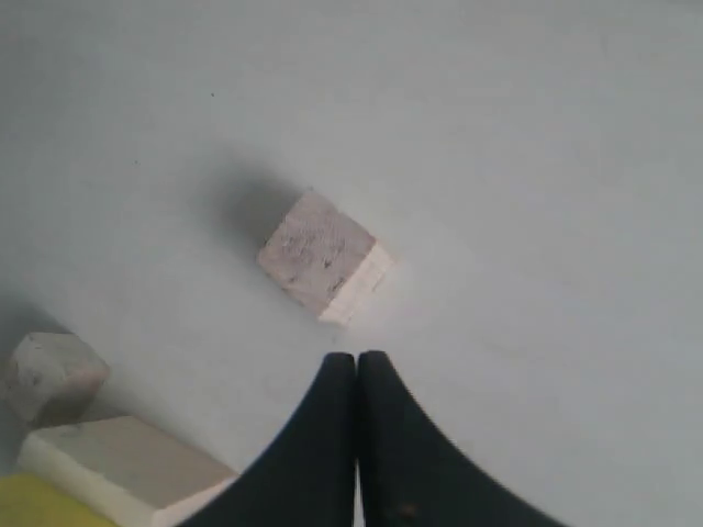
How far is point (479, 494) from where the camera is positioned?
6.6 cm

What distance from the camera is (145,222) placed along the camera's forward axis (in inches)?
14.53

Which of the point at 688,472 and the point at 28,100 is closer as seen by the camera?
the point at 688,472

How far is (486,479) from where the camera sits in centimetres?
7.1

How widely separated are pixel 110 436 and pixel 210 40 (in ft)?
0.87

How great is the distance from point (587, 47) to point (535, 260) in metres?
0.13

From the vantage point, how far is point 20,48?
430mm

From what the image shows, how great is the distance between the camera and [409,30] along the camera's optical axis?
0.34m

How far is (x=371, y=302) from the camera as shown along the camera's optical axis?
31.7cm

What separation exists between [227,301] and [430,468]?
0.28 meters

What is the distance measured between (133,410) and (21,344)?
0.252 ft

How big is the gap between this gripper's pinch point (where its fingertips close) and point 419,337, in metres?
0.19

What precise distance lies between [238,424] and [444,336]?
0.434 feet

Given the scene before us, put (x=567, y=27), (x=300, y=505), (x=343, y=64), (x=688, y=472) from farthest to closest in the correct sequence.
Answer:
1. (x=343, y=64)
2. (x=567, y=27)
3. (x=688, y=472)
4. (x=300, y=505)

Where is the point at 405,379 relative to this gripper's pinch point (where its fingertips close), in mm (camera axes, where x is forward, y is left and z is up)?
(183, -30, -43)

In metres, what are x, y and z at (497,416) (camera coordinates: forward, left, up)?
(0.288, -0.078, -0.092)

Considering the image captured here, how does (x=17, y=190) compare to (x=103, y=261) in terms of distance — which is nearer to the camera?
(x=103, y=261)

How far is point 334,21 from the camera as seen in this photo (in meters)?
0.36

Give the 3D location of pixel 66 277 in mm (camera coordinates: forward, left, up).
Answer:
(377, 195, -25)

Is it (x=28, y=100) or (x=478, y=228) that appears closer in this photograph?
(x=478, y=228)

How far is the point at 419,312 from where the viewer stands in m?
0.31

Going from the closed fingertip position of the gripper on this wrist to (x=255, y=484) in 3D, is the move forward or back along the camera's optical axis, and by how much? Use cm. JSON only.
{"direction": "back", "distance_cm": 5.1}

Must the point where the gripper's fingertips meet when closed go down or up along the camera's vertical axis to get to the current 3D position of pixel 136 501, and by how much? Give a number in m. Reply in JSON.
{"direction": "down", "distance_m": 0.083}

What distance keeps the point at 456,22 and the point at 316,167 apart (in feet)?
0.41

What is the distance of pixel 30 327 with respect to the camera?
375 mm

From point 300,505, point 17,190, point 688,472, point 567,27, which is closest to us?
point 300,505

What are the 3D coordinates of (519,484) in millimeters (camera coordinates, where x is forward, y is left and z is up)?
(278, -86, -124)
